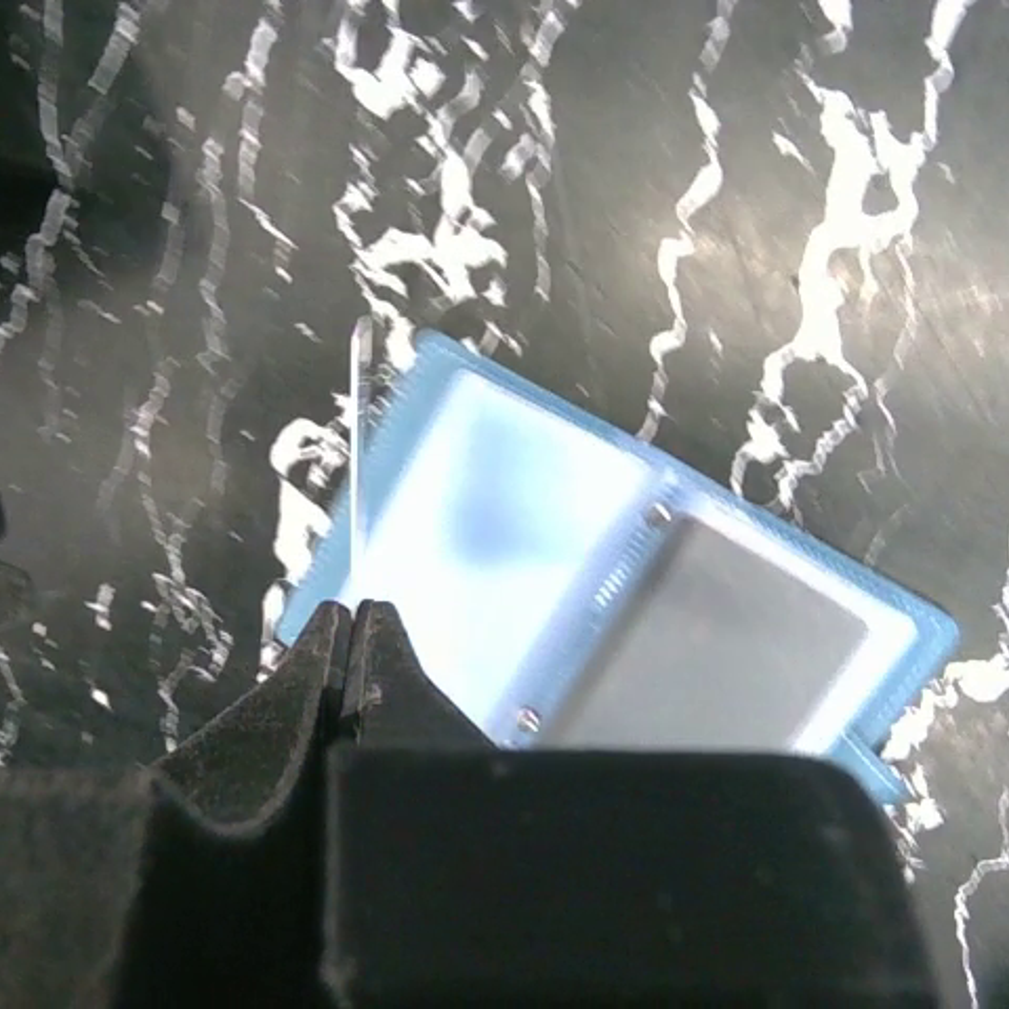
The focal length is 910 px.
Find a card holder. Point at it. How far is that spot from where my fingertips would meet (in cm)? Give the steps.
Where the fingertips would meet: at (352, 622), depth ≈ 14.9 cm
Card holder: at (631, 614), depth ≈ 24.3 cm
Forward = object depth - fingertip depth = 24.3 - 14.9 = 9.4 cm
Right of the fingertips ≈ 6.9 cm
Down from the fingertips ≈ 0.9 cm
Total distance = √(forward² + right² + down²) = √(9.4² + 6.9² + 0.9²) = 11.7 cm
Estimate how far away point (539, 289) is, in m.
0.253
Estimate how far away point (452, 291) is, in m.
0.261
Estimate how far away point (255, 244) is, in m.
0.281
